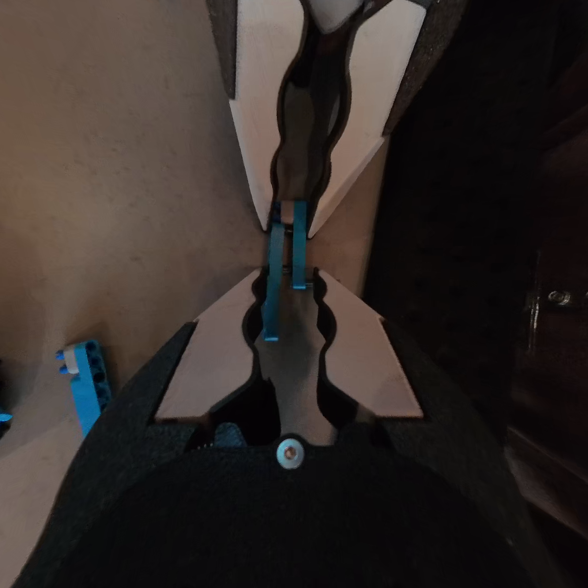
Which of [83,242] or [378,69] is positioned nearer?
[378,69]

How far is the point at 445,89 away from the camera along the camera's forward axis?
0.162 m

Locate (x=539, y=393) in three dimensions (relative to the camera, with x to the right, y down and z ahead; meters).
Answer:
(0.155, 0.063, 0.156)

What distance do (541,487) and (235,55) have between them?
29.6 centimetres

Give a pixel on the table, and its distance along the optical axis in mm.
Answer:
(111, 190), 146 mm

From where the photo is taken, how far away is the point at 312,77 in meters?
0.167

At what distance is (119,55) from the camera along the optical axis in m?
0.152

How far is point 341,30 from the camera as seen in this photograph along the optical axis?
0.401ft

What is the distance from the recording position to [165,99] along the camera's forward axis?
0.154 m

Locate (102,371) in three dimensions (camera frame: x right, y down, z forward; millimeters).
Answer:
(-101, 41, 130)

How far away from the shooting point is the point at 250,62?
0.322ft

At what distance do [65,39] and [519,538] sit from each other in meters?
0.284

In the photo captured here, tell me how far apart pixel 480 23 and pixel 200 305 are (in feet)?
0.867

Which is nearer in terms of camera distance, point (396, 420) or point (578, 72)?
point (396, 420)

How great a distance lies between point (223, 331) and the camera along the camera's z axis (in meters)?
0.088

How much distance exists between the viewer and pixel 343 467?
49mm

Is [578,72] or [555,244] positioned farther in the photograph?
[578,72]

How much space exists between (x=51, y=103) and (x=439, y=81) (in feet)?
0.787
